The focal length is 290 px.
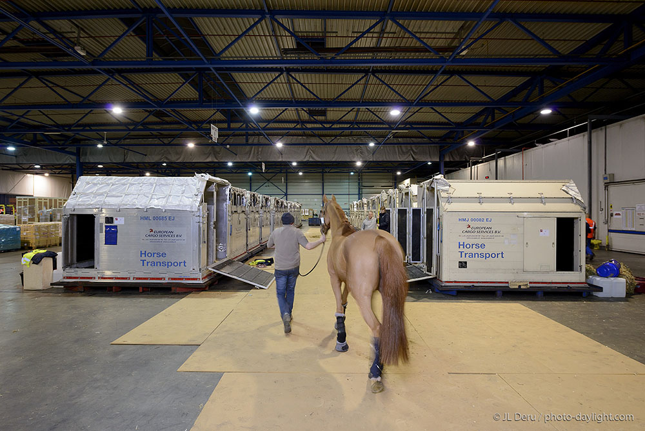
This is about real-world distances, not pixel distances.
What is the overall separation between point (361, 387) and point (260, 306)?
3451 millimetres

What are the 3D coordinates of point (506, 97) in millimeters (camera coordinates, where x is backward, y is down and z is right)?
(-13828, -5551, 8607)

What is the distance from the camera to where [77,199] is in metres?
7.61

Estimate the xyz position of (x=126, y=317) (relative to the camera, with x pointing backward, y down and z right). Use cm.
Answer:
(-564, 194, -375)

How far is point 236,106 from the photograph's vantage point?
42.1 ft

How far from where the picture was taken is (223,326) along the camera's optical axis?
5.13 m

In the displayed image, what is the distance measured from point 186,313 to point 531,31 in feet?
39.1

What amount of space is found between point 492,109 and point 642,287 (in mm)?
10428

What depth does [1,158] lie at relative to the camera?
22.5 m

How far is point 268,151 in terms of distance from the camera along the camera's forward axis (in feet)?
70.3

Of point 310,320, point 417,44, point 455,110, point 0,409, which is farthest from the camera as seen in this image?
point 455,110

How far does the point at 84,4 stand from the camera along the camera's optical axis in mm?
7492

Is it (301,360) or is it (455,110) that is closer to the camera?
(301,360)

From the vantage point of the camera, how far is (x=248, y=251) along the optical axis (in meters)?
12.1

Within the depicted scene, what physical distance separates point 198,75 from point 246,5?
5.62 m

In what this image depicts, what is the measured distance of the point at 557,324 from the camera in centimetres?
521

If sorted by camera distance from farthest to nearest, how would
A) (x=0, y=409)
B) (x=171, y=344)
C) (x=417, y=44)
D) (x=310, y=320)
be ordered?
1. (x=417, y=44)
2. (x=310, y=320)
3. (x=171, y=344)
4. (x=0, y=409)

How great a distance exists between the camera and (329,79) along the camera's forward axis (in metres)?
11.8

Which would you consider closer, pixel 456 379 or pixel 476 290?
pixel 456 379

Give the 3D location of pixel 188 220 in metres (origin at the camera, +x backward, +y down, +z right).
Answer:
(-7.34, 0.14, -3.33)

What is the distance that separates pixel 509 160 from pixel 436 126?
8.18m

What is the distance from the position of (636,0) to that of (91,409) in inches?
515
